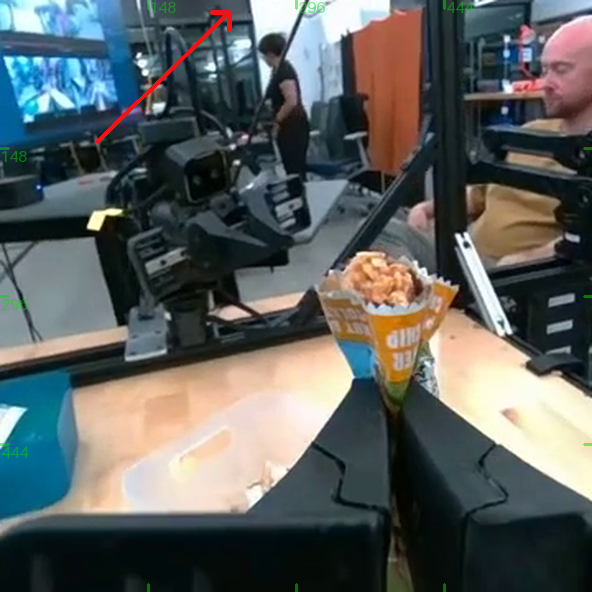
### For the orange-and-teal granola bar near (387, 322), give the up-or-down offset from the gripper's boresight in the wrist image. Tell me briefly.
A correction of 0.020m up.

